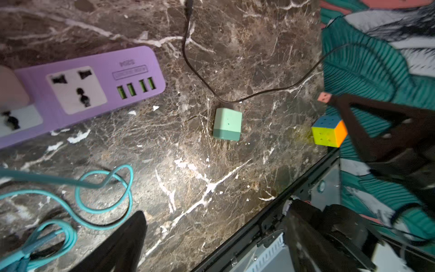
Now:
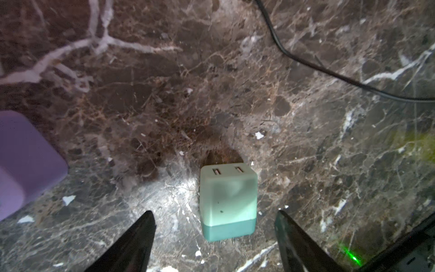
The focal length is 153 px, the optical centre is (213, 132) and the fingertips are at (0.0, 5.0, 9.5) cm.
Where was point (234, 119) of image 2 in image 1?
[231, 90]
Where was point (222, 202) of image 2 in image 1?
[229, 119]
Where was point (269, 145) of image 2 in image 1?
[243, 107]
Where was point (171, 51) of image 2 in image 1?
[211, 52]
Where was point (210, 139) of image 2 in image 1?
[221, 96]
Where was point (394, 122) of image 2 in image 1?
[291, 112]
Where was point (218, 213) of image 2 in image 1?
[227, 124]
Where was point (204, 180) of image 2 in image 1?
[222, 109]
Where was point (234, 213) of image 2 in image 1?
[232, 127]
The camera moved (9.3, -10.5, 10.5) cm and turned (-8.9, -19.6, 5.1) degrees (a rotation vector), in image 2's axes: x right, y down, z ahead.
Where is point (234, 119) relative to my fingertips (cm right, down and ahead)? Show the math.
Same point in image 1: (231, 90)
Lens distortion: small, but non-square pixels can throw off triangulation
Depth ≈ 12.5 cm
Right of the camera = (x - centre x) * depth / focal length = (234 - 213) * 12.5 / 153 = 1.7 cm
Down from the camera = (y - centre y) * depth / focal length = (119 - 132) * 12.5 / 153 = -1.1 cm
From the fingertips = (right, down, depth) - fingertips = (1.7, -1.1, 12.5) - (0.0, 5.0, 9.5) = (1.7, -6.1, 3.0) cm
Between the fingers? no
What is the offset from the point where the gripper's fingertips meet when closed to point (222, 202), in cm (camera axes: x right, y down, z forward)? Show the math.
Same point in image 1: (229, 119)
Lens distortion: small
Corrected for the turn = (229, 119) rotated by (8.9, 19.6, -5.1) degrees = (285, 88)
Shift in y = 88 - 202 = -114 px
Pixels from centre = 88 - 132 = -44 px
Depth = (focal length * move down - pixels from centre * move ahead) / shift = (153 * (-10.5) - (-44) * 10.5) / (-114) = (-1606.5 - (-462)) / (-114) = -1144.5 / (-114) = 10.0 cm
Right of the camera ≈ 0.6 cm
Down from the camera ≈ 4.4 cm
From the fingertips = (right, down, depth) - fingertips = (0.6, 4.4, 10.0) - (0.0, 5.0, 9.5) = (0.6, -0.6, 0.5) cm
Between the fingers? maybe
